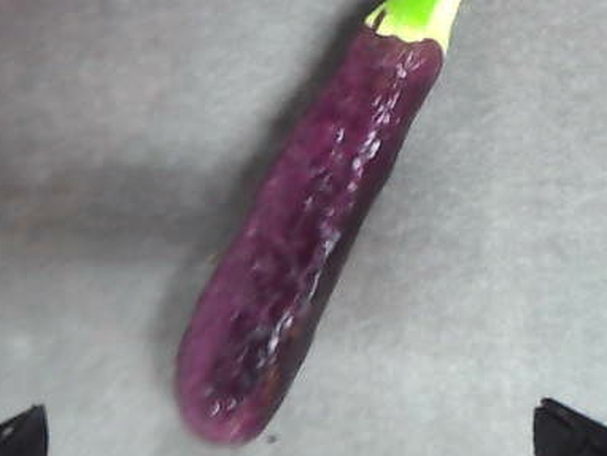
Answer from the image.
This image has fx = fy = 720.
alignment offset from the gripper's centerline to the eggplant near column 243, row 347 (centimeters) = 1.6 left and 2.9 down
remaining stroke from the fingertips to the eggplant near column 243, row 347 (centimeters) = 9.3
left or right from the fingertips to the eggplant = left
